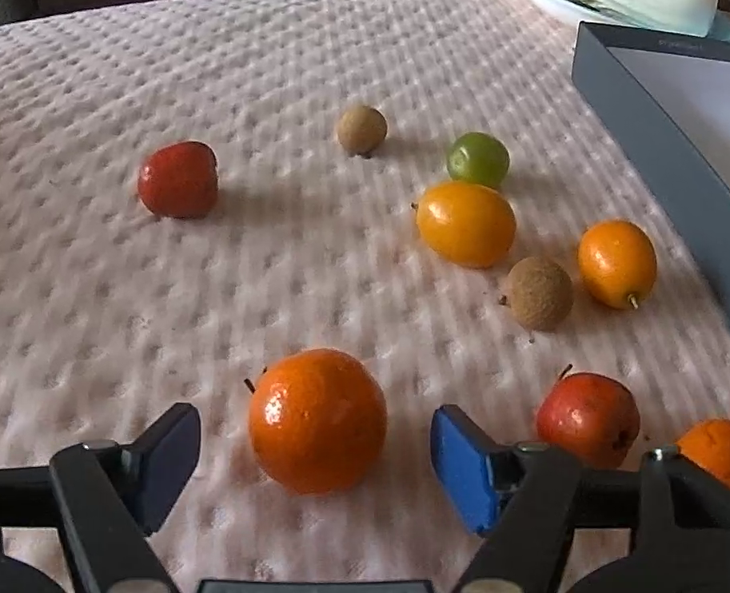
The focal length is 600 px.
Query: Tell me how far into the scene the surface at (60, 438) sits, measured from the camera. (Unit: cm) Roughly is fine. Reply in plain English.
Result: The z-distance from the camera to the surface at (60, 438) is 17 cm.
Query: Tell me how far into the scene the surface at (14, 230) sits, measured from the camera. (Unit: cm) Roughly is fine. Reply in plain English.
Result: The z-distance from the camera to the surface at (14, 230) is 24 cm.
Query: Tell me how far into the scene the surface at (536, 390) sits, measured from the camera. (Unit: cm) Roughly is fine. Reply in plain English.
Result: The z-distance from the camera to the surface at (536, 390) is 19 cm.
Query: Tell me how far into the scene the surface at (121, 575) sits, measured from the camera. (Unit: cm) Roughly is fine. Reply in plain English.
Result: The z-distance from the camera to the surface at (121, 575) is 6 cm.
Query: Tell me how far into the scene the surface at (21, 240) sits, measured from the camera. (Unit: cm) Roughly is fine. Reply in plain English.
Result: The z-distance from the camera to the surface at (21, 240) is 24 cm.
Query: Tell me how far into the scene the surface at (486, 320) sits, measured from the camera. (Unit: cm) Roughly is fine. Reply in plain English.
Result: The z-distance from the camera to the surface at (486, 320) is 22 cm.
